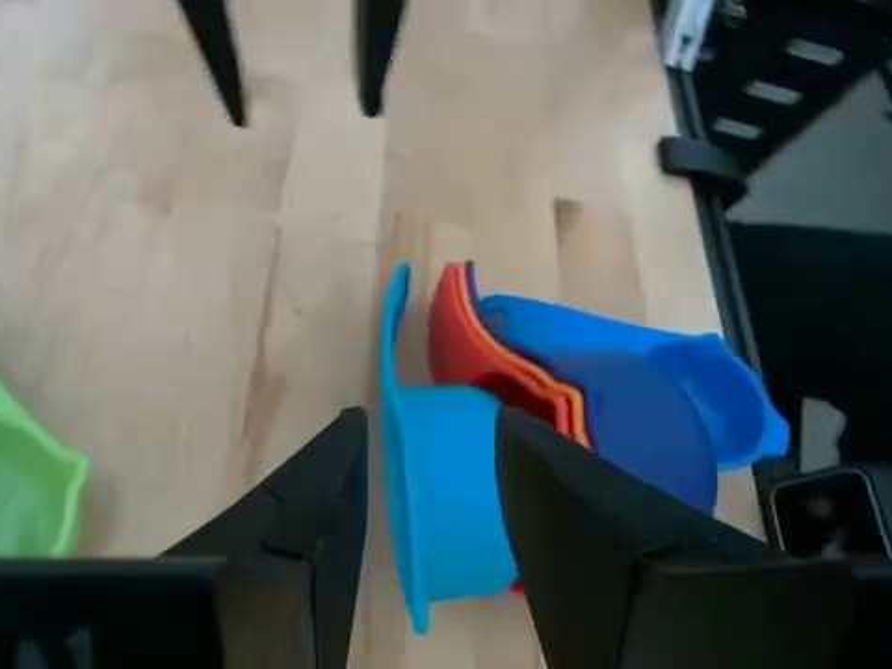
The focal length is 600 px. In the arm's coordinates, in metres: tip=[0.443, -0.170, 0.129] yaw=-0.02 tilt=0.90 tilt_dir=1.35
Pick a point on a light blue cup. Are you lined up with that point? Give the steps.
Light blue cup: pixel (443, 493)
Going straight down, the gripper lands at: (321, 564)
Error right in the picture ≈ 0.024 m
Error up in the picture ≈ 0.010 m
Picture right, in the arm's axes = (cos(yaw), sin(yaw)) = (cos(-0.02), sin(-0.02)) = (1.000, -0.020)
Picture up, in the arm's axes = (-sin(yaw), cos(yaw)) = (0.020, 1.000)
Move = error right × picture right + error up × picture up = 0.024 × (1.000, -0.020) + 0.010 × (0.020, 1.000) = (0.024, 0.010) m
New position = tip + move = (0.443, -0.170) + (0.024, 0.010) = (0.467, -0.160) m
Distance to move = √(0.024² + 0.010²) = 0.026 m
Lined up (within 0.02 m)? 0.026 ≥ 0.02, so no
